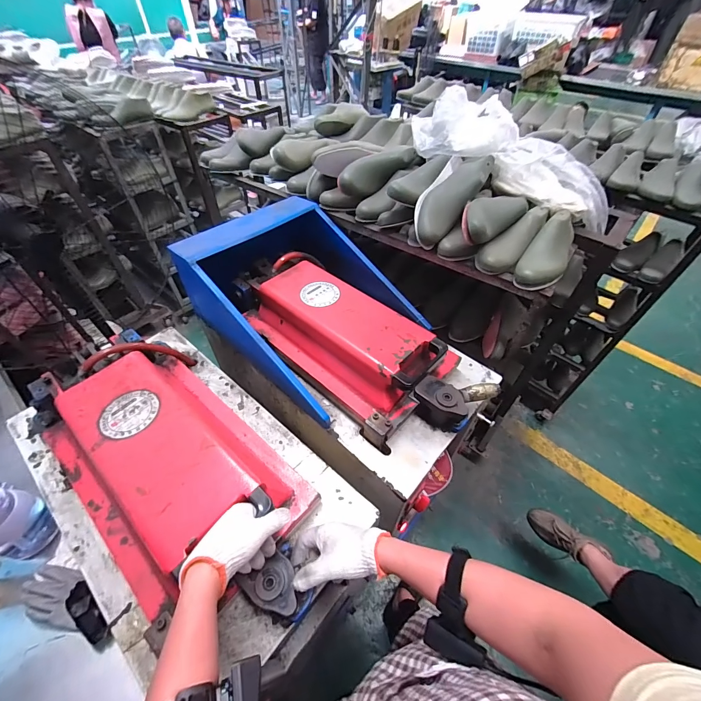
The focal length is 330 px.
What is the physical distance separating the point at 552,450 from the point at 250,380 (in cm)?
151.9

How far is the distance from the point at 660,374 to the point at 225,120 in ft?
9.35

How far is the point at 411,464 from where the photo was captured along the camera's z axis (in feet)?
2.21

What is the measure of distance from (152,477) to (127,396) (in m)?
0.18

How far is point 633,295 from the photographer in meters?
1.34

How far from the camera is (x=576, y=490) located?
5.018 ft

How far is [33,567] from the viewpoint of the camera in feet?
2.25

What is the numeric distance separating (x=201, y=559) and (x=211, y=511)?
0.10m

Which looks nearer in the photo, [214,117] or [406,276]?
[406,276]

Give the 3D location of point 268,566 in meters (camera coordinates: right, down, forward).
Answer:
(-0.120, 0.317, 0.492)

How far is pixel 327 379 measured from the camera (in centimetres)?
75.8

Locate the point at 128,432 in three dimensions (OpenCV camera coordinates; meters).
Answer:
(-0.375, 0.138, 0.564)

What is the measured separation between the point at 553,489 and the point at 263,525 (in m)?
1.55

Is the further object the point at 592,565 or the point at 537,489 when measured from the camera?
the point at 537,489

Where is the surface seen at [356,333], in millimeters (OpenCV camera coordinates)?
(12, -37, 728)

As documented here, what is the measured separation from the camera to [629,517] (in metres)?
1.44

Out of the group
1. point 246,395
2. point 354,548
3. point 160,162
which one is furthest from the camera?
point 160,162

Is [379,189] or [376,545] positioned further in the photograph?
[379,189]

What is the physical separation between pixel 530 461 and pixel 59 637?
67.13 inches

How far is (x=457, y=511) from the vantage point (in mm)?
1423

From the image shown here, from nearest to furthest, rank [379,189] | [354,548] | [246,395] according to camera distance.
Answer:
1. [354,548]
2. [246,395]
3. [379,189]

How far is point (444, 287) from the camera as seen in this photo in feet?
3.35

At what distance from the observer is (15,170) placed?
137.3cm
